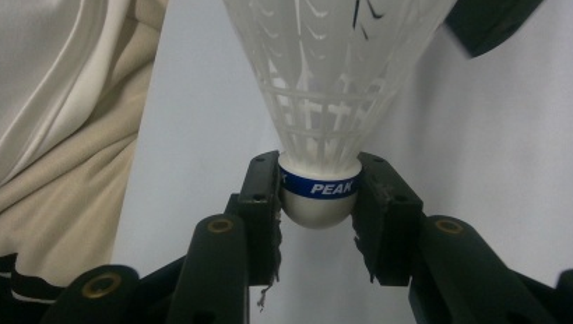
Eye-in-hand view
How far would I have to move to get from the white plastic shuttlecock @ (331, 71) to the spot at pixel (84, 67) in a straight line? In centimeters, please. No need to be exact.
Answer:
19cm
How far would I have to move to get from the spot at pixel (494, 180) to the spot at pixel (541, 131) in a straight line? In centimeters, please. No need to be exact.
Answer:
4cm
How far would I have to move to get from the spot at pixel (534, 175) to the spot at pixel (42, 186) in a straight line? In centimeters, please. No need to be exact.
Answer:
31cm
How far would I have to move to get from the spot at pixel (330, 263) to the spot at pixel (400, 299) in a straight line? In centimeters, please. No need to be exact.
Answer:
4cm
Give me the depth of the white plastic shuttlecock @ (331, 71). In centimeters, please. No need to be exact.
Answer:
6cm
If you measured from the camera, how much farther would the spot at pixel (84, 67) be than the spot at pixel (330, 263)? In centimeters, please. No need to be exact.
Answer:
3cm
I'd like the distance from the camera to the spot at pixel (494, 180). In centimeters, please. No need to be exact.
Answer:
17cm
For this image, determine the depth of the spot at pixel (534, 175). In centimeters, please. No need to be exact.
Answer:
17cm
